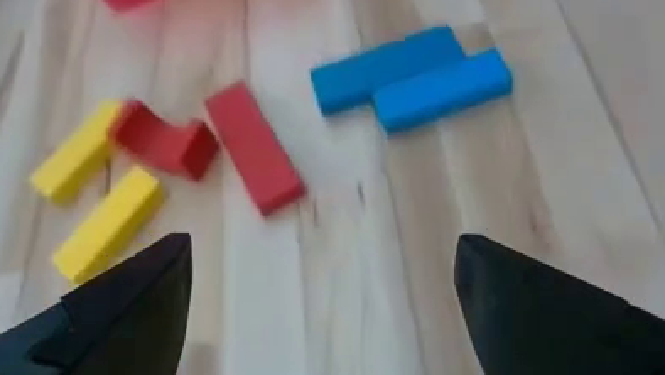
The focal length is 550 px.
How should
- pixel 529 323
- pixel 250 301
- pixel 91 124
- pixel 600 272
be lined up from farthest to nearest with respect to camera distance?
pixel 91 124 > pixel 250 301 > pixel 600 272 > pixel 529 323

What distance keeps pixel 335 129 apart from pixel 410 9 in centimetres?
10.3

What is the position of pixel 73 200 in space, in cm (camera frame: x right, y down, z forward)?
(-17.0, 0.9, 34.4)

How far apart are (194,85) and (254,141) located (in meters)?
0.080

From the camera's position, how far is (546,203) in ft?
0.960

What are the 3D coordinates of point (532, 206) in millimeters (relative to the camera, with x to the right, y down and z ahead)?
(102, 10, 293)

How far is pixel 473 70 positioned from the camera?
320 mm

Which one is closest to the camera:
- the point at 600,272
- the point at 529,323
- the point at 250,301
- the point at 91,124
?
the point at 529,323

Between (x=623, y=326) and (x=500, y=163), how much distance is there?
0.242m

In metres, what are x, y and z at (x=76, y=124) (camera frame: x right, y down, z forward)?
(-0.184, -0.045, 0.374)

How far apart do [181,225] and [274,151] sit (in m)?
0.072

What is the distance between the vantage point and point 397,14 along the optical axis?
36.7cm

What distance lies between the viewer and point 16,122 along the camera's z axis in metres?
0.385

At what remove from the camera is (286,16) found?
385 millimetres

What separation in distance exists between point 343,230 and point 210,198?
85mm

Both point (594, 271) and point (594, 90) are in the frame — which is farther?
point (594, 90)

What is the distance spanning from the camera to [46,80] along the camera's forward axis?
0.400m

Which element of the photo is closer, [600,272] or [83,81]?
[600,272]

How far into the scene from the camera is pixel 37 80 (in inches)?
15.85

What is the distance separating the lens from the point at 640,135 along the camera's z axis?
300 millimetres

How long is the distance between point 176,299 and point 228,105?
10.32 inches

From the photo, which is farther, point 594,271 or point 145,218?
point 145,218

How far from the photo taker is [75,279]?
302 mm
